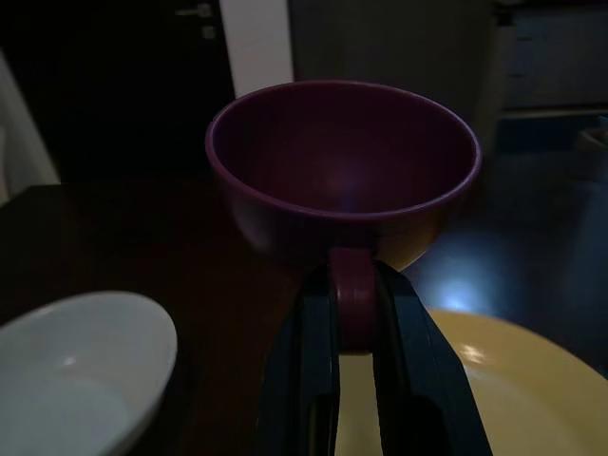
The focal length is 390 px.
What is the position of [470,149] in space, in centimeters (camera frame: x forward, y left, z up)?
(12.5, -5.4, 2.4)

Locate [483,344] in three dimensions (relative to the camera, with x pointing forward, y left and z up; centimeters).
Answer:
(27.9, -13.0, -8.8)

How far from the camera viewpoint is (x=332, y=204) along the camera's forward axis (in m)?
0.179

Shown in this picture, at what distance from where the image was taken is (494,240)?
429 millimetres

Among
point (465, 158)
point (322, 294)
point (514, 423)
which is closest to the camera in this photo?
point (322, 294)

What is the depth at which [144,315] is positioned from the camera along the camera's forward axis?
0.303 metres

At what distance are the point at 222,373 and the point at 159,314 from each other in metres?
0.068

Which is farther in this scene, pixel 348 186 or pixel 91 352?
pixel 91 352

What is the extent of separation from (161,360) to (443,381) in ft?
0.813

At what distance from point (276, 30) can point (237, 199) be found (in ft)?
3.010

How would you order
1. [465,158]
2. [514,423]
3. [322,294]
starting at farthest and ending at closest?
[514,423], [465,158], [322,294]

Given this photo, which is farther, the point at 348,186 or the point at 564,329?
the point at 564,329

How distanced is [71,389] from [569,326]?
380 millimetres

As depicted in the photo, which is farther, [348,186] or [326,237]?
[348,186]

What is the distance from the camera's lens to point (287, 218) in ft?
0.334

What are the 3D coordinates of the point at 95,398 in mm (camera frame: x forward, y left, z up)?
(271, 147, -123)

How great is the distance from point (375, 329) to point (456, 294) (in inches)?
11.62

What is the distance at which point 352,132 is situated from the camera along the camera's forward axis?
0.171 m

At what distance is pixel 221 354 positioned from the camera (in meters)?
0.311

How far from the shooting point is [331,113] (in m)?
0.169

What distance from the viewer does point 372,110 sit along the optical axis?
0.539 feet

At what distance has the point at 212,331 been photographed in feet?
1.115

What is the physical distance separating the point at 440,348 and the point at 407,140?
0.106 meters
